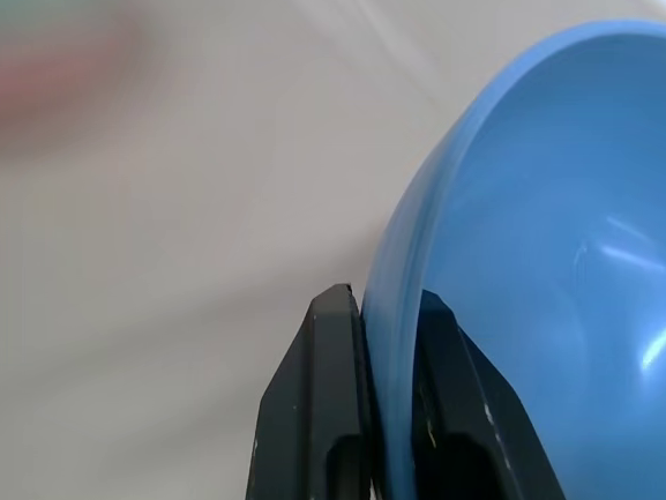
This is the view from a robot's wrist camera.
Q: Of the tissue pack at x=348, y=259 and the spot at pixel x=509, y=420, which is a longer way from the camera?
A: not in the image
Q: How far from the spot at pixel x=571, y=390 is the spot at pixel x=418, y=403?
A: 10.1 centimetres
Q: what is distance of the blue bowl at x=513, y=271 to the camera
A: 13.1 centimetres
